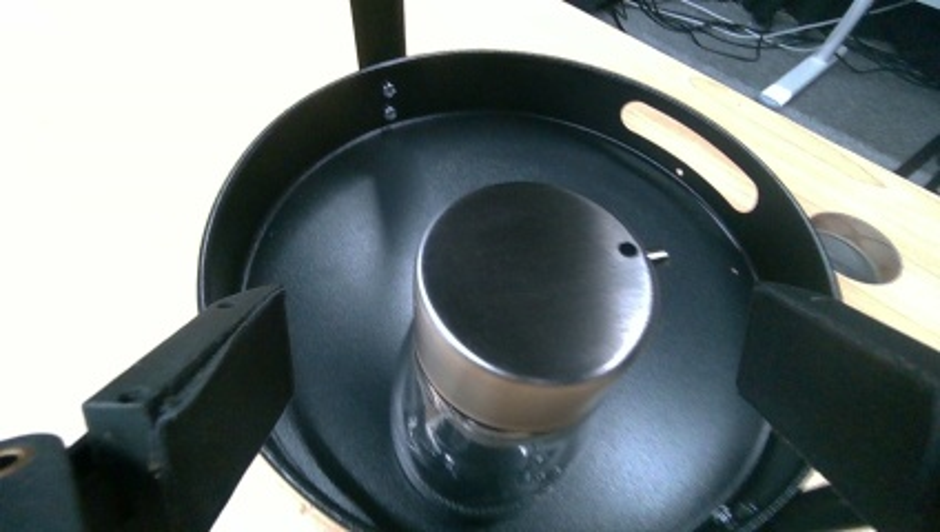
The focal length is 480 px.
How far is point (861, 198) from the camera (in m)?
0.284
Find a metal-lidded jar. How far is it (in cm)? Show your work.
Pixel: (533, 278)
Endpoints: (414, 302), (599, 394)
Size in pixels = sqrt((599 - 414)**2 + (394 - 302)**2) = 207 px
True size ~ 3.9 cm
Depth = focal length * true size / size in pixels = 480 * 3.9 / 207 = 9.0 cm
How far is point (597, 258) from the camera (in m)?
0.103
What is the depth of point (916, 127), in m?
1.339
